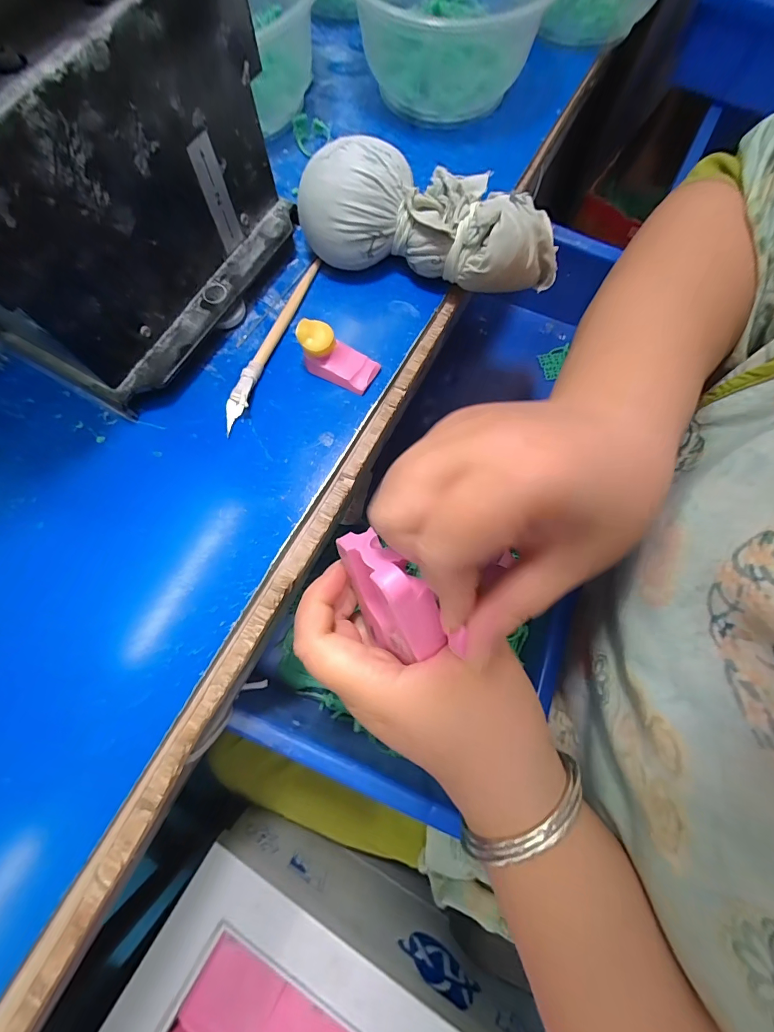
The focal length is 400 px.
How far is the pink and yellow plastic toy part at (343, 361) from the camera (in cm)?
21.1
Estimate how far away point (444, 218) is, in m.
0.19
